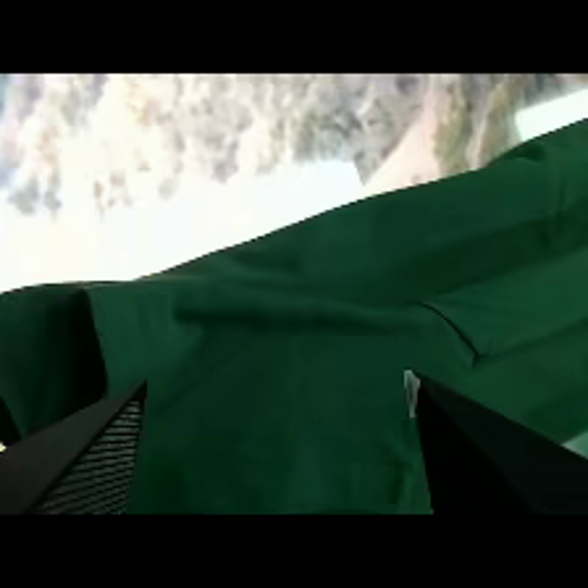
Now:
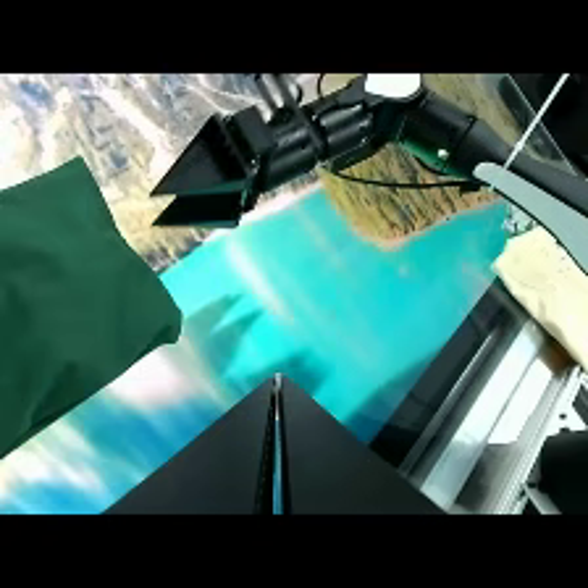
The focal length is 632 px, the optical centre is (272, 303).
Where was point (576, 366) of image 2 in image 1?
out of view
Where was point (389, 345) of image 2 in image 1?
out of view
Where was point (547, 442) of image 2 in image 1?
out of view
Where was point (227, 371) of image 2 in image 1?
out of view
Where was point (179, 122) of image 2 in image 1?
out of view
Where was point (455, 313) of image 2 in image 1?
out of view
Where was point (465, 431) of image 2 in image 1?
out of view
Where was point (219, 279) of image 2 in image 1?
out of view
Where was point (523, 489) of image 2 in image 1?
out of view
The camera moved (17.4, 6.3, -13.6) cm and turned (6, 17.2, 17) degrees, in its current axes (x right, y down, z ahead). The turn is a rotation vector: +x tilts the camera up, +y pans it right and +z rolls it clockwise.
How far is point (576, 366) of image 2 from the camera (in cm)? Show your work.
Same point in image 1: out of view, so can't triangulate
Depth ≈ 89.1 cm
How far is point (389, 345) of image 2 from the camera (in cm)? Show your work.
Same point in image 1: out of view, so can't triangulate
Depth ≈ 73.8 cm
